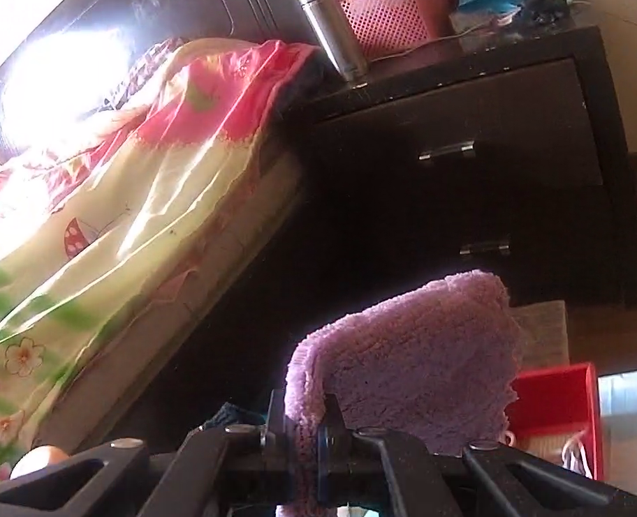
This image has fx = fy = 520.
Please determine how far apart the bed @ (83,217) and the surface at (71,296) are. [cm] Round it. 24 centimeters
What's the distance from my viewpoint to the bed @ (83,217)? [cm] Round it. 80 centimeters
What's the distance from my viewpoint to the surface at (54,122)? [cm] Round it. 160 centimeters
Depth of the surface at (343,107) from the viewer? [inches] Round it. 32 inches
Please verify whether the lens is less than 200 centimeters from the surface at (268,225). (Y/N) Y
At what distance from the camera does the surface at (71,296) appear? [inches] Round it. 24 inches
